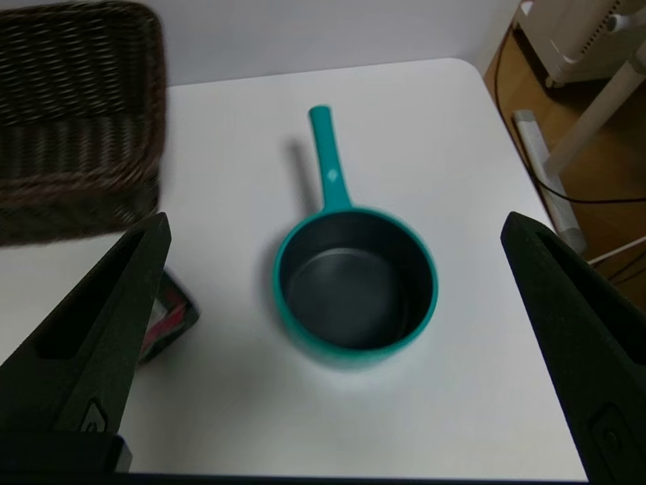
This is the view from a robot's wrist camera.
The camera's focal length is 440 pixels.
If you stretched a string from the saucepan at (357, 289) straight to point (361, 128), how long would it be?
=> The straight-line distance between the saucepan at (357, 289) and point (361, 128) is 180 mm.
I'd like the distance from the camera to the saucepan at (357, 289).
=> Along the camera's viewing axis, the saucepan at (357, 289) is 364 mm out.
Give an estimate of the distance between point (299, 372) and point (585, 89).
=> distance from point (299, 372) to point (585, 89) is roughly 1610 mm
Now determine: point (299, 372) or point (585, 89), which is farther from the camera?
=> Measured from the camera, the farther of point (299, 372) and point (585, 89) is point (585, 89).
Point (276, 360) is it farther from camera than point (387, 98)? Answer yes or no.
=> No.
